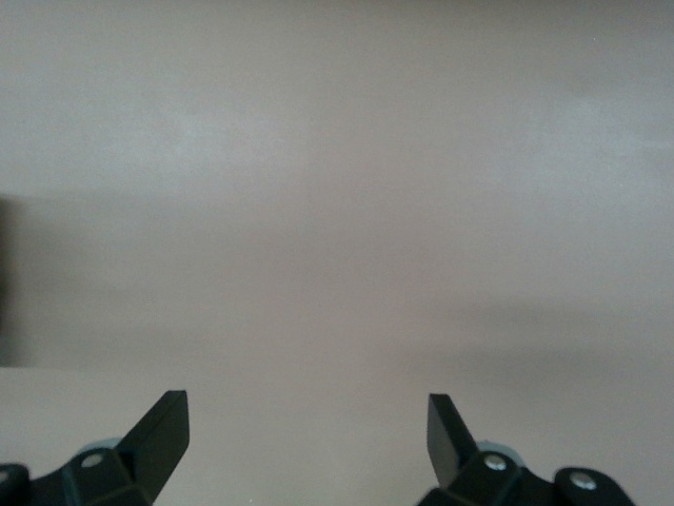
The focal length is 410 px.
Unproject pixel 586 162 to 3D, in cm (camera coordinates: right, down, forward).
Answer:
(33.5, -12.5, 54.9)

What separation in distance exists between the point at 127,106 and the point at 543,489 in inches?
25.06

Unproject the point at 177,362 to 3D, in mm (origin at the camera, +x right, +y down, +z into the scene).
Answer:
(-243, 161, 609)

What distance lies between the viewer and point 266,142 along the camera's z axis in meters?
0.563

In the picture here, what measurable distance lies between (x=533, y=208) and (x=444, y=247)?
13.2 centimetres

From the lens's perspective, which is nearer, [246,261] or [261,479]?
[246,261]

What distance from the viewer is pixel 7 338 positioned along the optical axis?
2.016 ft

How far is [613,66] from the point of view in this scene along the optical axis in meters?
0.533

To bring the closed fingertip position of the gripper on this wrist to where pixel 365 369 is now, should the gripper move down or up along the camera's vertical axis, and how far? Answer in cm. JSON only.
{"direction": "down", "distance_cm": 10.9}

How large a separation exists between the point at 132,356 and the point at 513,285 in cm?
57.1

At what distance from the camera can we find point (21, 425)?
63.1cm

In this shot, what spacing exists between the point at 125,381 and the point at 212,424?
147 millimetres

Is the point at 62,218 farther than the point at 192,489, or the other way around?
the point at 192,489

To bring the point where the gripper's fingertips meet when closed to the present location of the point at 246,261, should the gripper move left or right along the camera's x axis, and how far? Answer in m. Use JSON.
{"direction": "left", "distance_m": 0.122}

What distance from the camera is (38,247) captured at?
0.595 m

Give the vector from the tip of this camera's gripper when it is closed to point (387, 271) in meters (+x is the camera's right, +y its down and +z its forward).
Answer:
(0.078, -0.036, 0.415)

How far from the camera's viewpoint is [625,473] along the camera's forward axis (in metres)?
0.603

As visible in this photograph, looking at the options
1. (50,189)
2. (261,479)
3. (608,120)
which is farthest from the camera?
(261,479)

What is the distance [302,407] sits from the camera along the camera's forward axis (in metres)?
0.610

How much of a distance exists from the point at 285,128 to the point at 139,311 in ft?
1.127

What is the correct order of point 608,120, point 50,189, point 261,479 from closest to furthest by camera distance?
1. point 608,120
2. point 50,189
3. point 261,479

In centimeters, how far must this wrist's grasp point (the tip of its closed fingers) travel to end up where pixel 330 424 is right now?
48.8

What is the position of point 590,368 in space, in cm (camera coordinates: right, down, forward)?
(36.3, 16.5, 58.5)

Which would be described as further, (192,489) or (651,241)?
(192,489)

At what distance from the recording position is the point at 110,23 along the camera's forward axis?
551 mm

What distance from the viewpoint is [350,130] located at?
0.556m

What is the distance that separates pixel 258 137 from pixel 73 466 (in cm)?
50.9
